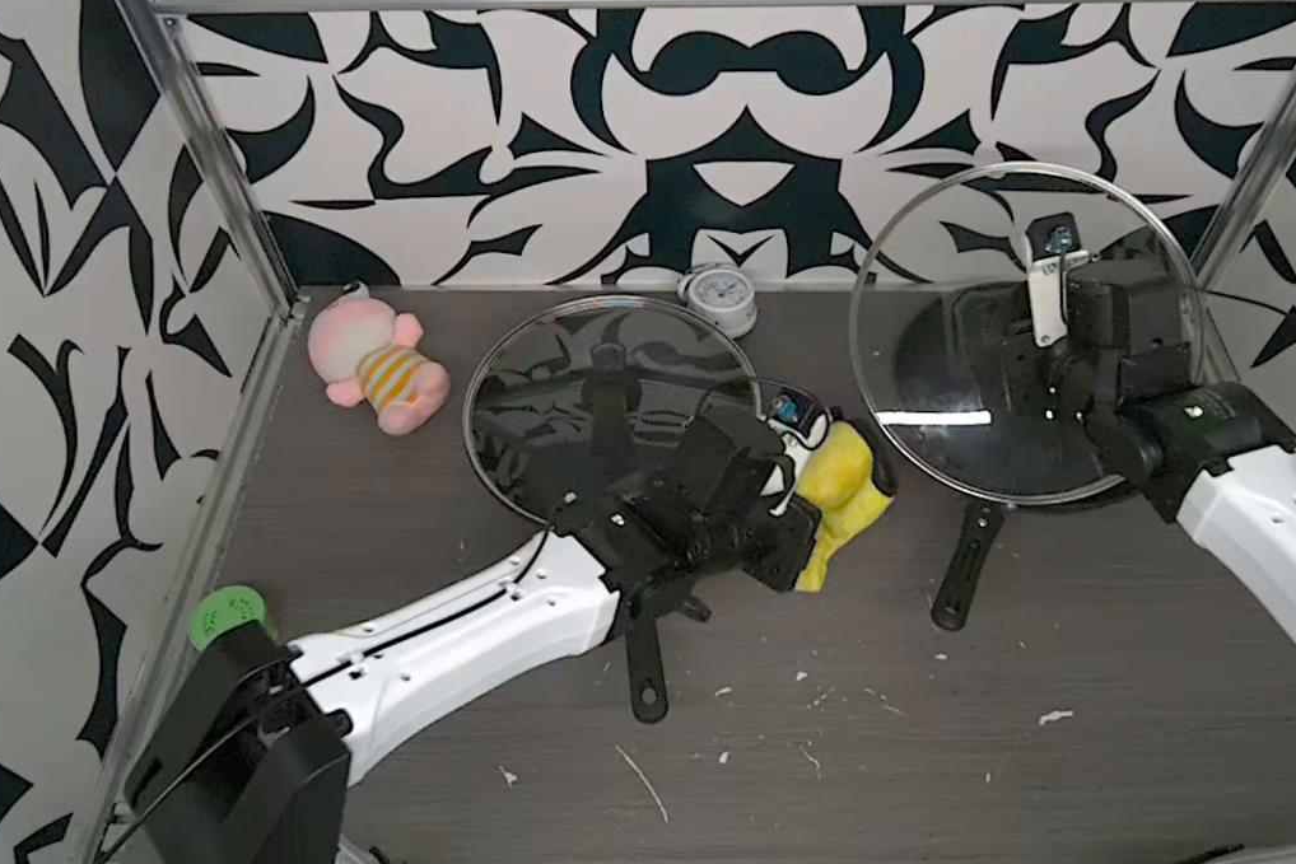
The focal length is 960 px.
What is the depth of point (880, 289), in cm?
126.5
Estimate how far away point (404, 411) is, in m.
1.05
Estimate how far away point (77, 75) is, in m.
0.88
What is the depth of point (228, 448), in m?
1.14
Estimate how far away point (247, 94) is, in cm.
104.7
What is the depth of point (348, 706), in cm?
44.8
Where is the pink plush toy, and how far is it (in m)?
(369, 353), 1.080 m
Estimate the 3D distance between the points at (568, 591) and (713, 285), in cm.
69.3
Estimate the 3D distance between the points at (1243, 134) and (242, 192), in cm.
116.6
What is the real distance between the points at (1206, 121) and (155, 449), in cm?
120.4
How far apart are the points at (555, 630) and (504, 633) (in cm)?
2.9
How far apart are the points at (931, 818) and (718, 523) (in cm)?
39.2
